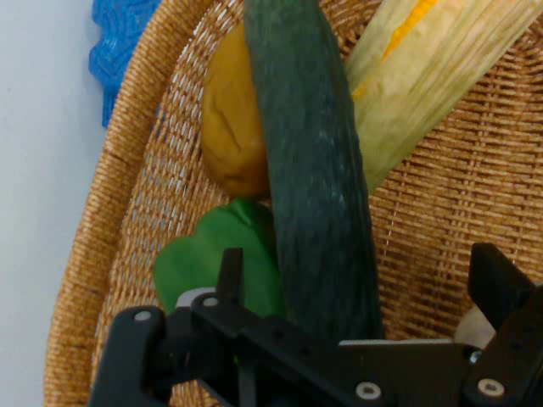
Seen from the camera, which is farther off, point (444, 262) or point (53, 216)? Format: JSON
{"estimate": "point (53, 216)"}
Seen from the camera, which is farther off, point (187, 135) or point (366, 366)? Format: JSON
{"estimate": "point (187, 135)"}
Seen from the camera, which is farther off, point (406, 165) or point (289, 165)? Format: JSON
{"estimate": "point (406, 165)"}
how far away is point (31, 107) from the camera in this shot
In meters, please. Round it. Format: JSON
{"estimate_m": 0.43}
